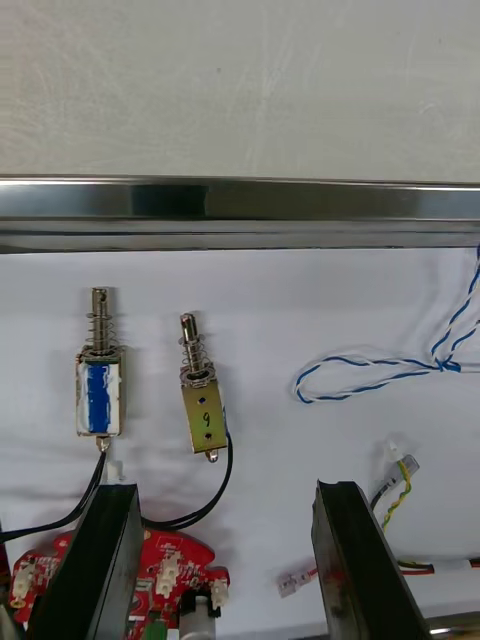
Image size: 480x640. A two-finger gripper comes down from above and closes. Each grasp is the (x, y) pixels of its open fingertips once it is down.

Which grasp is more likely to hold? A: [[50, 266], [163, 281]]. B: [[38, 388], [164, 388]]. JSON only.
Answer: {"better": "B", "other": "slips"}

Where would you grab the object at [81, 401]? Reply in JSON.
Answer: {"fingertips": [[49, 355], [157, 360]]}

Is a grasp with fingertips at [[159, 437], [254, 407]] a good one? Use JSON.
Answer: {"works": true}

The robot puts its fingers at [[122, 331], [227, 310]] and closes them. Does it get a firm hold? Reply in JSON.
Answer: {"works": false, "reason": "slips"}

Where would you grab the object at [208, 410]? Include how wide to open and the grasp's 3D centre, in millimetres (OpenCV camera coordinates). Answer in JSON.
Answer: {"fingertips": [[151, 388], [243, 369]], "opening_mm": 36, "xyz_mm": [-12, 26, 152]}

